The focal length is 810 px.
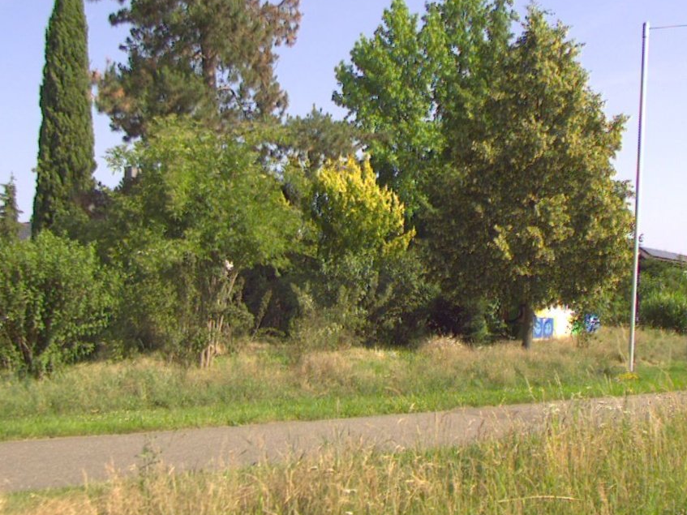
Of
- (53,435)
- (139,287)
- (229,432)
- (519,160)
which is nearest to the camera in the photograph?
(53,435)

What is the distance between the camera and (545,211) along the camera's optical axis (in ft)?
63.8

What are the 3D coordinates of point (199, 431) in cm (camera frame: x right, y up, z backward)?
(-150, -175, -826)

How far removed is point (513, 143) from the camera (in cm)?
2082

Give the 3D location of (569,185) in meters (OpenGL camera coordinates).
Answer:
(5.48, 1.67, -20.22)

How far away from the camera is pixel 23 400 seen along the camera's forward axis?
8951 millimetres

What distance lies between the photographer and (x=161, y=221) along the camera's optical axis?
14.1 m

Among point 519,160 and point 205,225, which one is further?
point 519,160

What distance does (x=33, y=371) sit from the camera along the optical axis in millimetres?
10083

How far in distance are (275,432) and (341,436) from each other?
0.69 metres

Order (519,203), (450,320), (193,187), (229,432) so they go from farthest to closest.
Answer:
(450,320) → (519,203) → (193,187) → (229,432)

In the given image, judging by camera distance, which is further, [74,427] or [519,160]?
[519,160]

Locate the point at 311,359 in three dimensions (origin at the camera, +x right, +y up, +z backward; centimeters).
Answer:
(-52, -154, -1245)

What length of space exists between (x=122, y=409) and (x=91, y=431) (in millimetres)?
1207

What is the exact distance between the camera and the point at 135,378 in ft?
34.1

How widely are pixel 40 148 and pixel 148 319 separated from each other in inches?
614

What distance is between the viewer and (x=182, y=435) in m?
7.88

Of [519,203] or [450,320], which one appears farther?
[450,320]

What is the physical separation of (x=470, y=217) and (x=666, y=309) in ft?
63.8

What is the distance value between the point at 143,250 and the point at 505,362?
22.7ft

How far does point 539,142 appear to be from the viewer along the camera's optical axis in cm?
1977

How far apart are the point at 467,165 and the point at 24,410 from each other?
45.9 ft

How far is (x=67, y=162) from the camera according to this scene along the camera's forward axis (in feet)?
97.3
